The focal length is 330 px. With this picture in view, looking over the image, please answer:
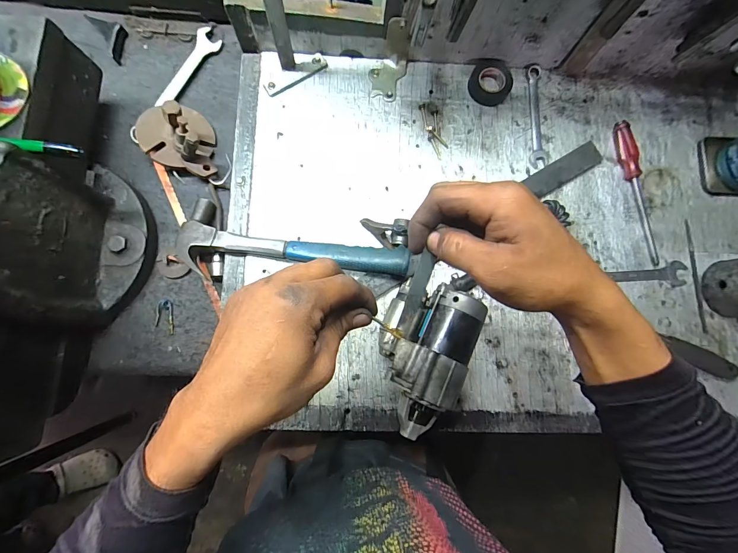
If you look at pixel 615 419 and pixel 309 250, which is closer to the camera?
pixel 615 419

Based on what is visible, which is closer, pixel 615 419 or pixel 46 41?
pixel 615 419

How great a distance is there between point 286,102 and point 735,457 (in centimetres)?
62.1

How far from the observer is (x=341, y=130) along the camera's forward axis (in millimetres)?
532

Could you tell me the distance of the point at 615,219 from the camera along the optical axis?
541 millimetres

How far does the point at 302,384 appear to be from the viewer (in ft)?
0.668

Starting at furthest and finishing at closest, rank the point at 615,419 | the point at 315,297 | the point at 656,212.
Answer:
the point at 656,212, the point at 615,419, the point at 315,297

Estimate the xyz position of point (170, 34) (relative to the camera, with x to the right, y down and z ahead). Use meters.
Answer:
(-0.339, -0.412, 0.570)

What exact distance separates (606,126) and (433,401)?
1.775 ft

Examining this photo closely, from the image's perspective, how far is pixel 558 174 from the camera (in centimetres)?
53.3

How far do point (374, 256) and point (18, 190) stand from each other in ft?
1.307

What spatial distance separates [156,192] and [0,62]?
0.204 metres

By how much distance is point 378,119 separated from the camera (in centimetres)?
53.5

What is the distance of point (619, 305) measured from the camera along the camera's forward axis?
208 millimetres

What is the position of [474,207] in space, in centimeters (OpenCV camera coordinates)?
(6.7, -4.4, 21.2)

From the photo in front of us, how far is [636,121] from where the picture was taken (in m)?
0.567

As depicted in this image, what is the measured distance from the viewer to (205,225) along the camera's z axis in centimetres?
48.5

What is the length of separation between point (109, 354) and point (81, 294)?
0.352ft

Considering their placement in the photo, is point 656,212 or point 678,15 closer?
point 678,15

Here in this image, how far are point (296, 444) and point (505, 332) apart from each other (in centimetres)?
39.1

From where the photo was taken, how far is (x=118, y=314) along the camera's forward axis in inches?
19.49

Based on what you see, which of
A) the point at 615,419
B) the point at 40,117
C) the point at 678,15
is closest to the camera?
the point at 615,419

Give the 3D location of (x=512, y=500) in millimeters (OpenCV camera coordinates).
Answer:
(588, 916, 1366)
